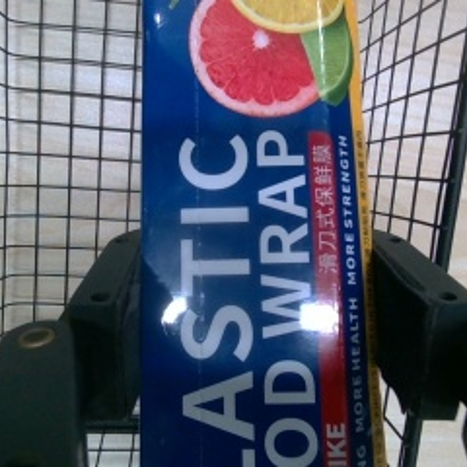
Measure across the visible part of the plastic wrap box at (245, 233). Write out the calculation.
Physical size: about 4.0 cm
Edge pixels: (143, 233), (370, 233)
Size in pixels = 370 - 143 = 227 px
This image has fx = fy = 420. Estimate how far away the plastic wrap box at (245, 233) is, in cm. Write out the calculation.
Depth = focal length * physical size / size in pixels = 420 * 4.0 / 227 = 7.4 cm
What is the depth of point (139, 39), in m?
0.175
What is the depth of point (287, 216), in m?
0.073
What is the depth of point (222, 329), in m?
0.071
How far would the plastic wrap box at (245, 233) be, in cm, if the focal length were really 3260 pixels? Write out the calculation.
Depth = focal length * physical size / size in pixels = 3260 * 4.0 / 227 = 57.4 cm
